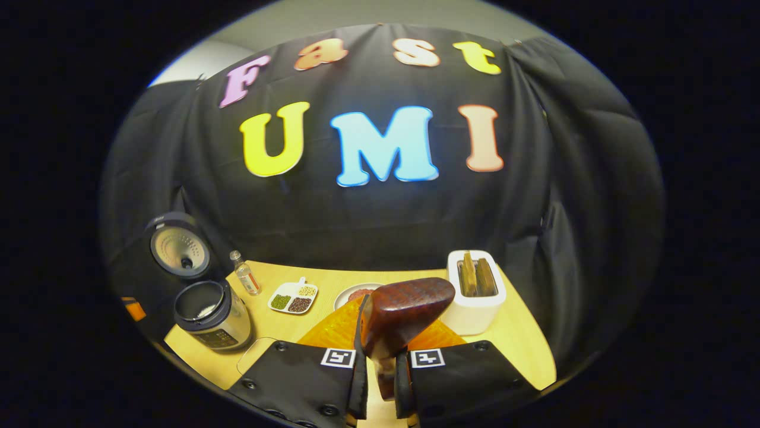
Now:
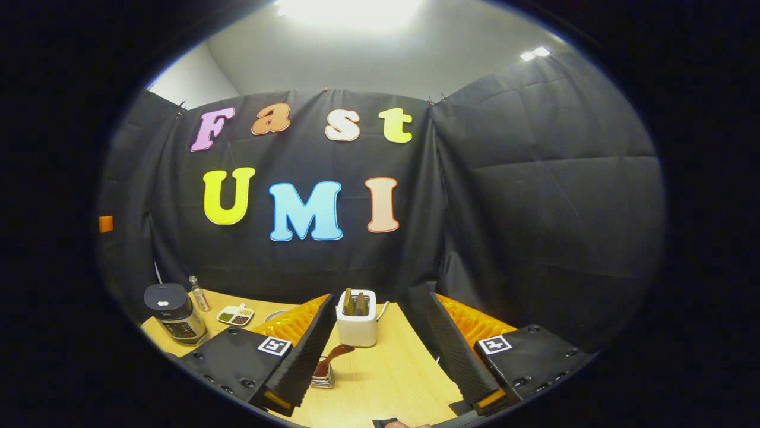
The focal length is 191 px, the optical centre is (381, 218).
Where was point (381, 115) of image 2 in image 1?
[457, 46]
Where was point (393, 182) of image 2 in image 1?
[492, 112]
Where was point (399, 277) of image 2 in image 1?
[495, 231]
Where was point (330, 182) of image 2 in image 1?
[415, 107]
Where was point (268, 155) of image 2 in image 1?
[322, 88]
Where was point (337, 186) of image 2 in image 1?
[426, 112]
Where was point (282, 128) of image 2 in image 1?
[338, 58]
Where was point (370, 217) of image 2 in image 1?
[469, 151]
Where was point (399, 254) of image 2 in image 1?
[498, 202]
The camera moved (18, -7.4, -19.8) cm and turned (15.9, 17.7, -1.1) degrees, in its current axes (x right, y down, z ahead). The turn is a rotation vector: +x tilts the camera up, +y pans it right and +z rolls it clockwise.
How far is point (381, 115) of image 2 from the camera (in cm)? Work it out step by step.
Match in image 1: (457, 46)
Lens distortion: too large to triangulate
Depth by eye ≈ 99.7 cm
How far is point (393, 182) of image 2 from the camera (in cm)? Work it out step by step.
Match in image 1: (492, 112)
Lens distortion: too large to triangulate
Depth by eye ≈ 99.5 cm
